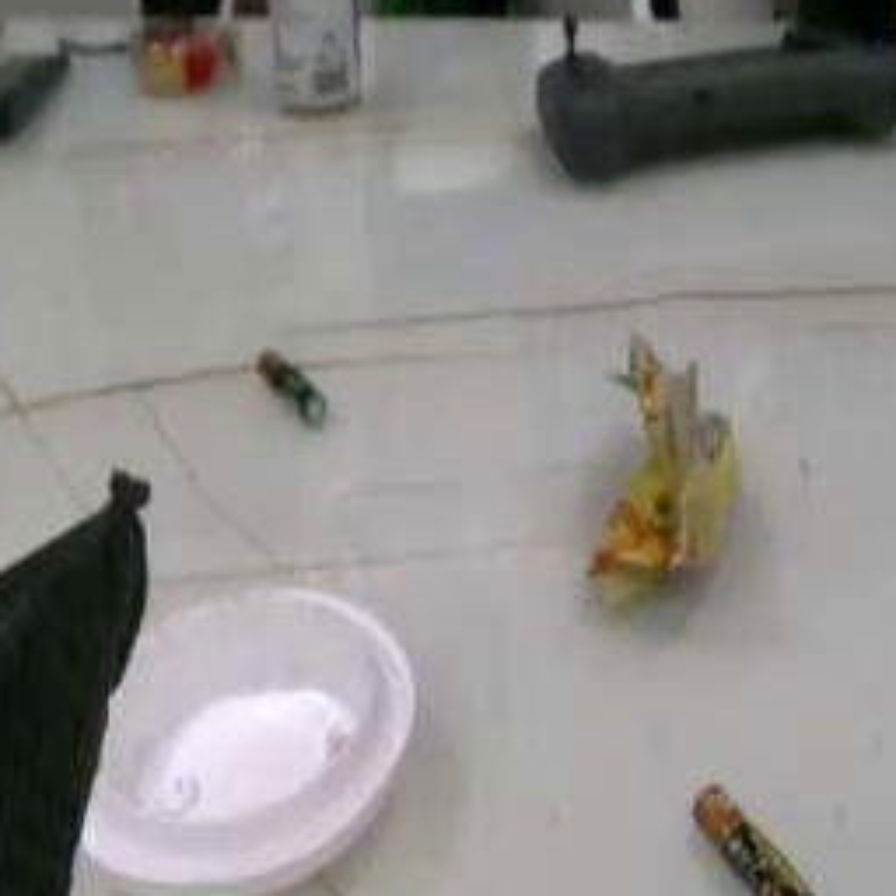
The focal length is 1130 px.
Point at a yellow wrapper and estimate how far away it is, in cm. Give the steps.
Position in the image: (670, 523)
Opposite edges: (634, 472), (737, 489)
Apparent size = √((737 − 634)² + (489 − 472)²) = 104 px
Physical size ≈ 3.4 cm
Depth = focal length × physical size / apparent size = 1130 × 3.4 / 104 = 36.9 cm
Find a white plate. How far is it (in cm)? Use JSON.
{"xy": [264, 705], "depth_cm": 32.9}
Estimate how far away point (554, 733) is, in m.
0.317
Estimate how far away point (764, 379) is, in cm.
45.6
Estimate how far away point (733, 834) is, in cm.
27.9
